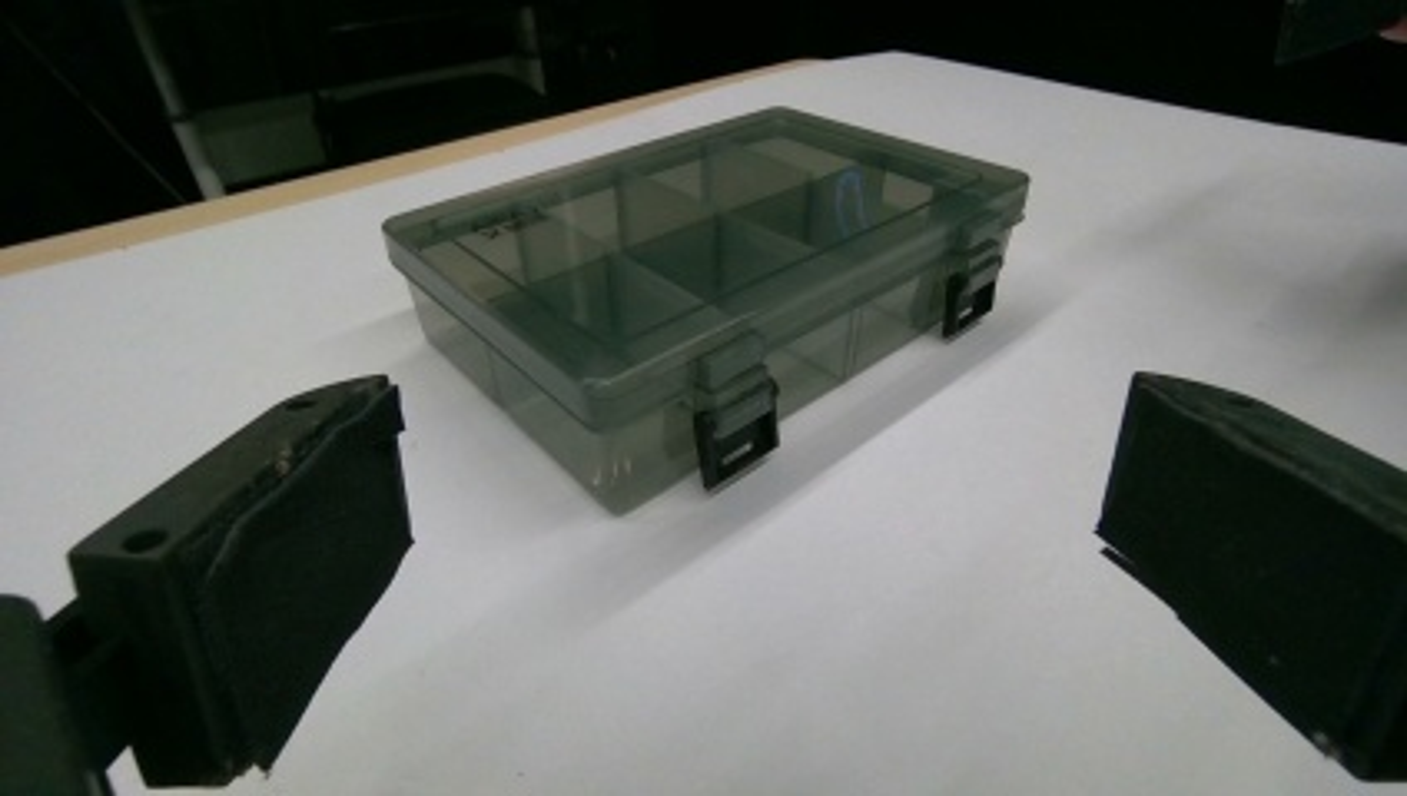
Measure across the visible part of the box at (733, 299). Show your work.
True size ~ 20.9 cm
Endpoints: (469, 376), (1020, 217)
Size in the image = sqrt((1020 - 469)**2 + (376 - 217)**2) = 573 px
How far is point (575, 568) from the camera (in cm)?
18.6
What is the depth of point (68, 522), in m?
0.20
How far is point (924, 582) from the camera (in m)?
0.18
